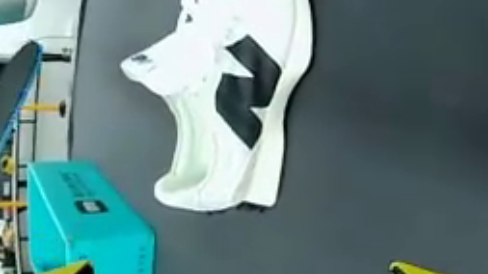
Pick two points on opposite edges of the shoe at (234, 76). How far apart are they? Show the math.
Real size ≈ 15.4 cm
Opposite edges: (139, 53), (292, 91)
Size in the image = √((292 - 139)² + (91 - 53)²) = 158 px
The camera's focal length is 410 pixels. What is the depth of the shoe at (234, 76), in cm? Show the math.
Depth = focal length · real size / size in the image = 410 · 15.4 / 158 = 40.0 cm
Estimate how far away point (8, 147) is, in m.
2.65
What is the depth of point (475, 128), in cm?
26.7
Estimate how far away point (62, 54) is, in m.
3.04
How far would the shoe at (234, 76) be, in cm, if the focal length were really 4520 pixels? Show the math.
Depth = focal length · real size / size in the image = 4520 · 15.4 / 158 = 440.6 cm
